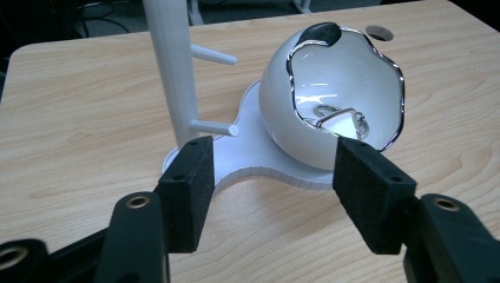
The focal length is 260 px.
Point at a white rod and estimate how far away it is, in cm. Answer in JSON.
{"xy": [165, 11], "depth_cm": 11.9}
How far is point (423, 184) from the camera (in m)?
0.272
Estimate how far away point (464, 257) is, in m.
0.050
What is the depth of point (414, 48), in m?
0.426
